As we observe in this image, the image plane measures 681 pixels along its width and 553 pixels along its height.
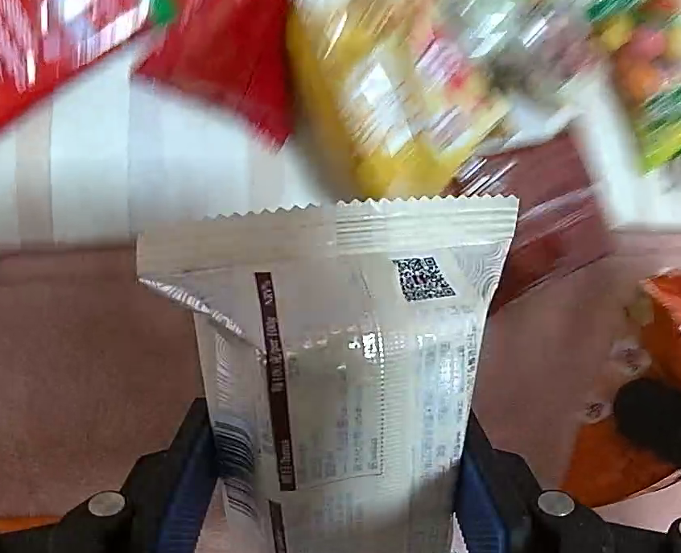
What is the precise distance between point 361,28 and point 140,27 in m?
0.074

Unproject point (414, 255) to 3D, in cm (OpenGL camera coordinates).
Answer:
(1.3, 0.4, -8.7)

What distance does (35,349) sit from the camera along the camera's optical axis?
14.5 cm

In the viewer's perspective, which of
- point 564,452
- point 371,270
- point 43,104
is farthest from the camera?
point 564,452

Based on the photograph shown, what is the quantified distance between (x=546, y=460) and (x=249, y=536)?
0.528 ft

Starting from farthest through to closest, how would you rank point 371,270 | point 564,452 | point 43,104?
point 564,452 > point 43,104 > point 371,270

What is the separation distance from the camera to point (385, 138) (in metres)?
0.159

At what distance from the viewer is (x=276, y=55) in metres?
0.150

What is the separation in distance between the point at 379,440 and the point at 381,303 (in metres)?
0.026

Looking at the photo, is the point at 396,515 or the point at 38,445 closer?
the point at 396,515

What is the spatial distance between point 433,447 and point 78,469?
0.140 m

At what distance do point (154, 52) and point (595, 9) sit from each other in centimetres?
18.7

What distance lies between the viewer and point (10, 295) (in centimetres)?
13.9

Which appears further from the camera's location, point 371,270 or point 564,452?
point 564,452

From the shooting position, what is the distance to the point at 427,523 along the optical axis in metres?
0.096

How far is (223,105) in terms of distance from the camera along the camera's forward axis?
14.8 cm

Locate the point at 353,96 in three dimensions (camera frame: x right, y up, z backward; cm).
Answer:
(0.5, 5.9, -15.4)

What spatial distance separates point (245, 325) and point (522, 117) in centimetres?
14.6

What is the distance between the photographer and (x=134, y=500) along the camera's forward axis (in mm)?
73

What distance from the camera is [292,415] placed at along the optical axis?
3.25 inches

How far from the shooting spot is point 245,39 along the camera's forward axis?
0.145 m

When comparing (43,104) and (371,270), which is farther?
(43,104)

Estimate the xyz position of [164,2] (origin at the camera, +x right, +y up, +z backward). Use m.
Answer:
(-0.057, 0.090, -0.136)
